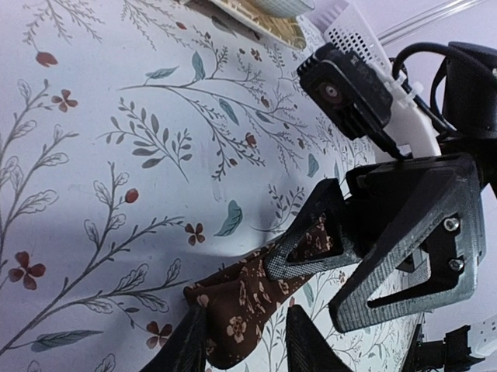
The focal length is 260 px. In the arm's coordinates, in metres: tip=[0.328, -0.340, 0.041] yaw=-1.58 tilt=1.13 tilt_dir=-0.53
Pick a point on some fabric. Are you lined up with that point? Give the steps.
Fabric: at (238, 296)
Where the gripper would land, going straight down: (230, 315)
Error right in the image ≈ 0.009 m
Error up in the image ≈ 0.008 m
Image right, in the arm's axes = (cos(yaw), sin(yaw)) = (cos(-1.58), sin(-1.58)) = (-0.009, -1.000)
Image up, in the arm's axes = (-sin(yaw), cos(yaw)) = (1.000, -0.009)
Move = error right * image right + error up * image up = 0.009 * (-0.009, -1.000) + 0.008 * (1.000, -0.009) = (0.008, -0.009) m
New position = tip + move = (0.328, -0.340) + (0.008, -0.009) = (0.336, -0.349) m
Length of the move = sqrt(0.008^2 + (-0.009)^2) = 0.012 m
Lined up (within 0.02 m)? 0.012 < 0.02, so yes
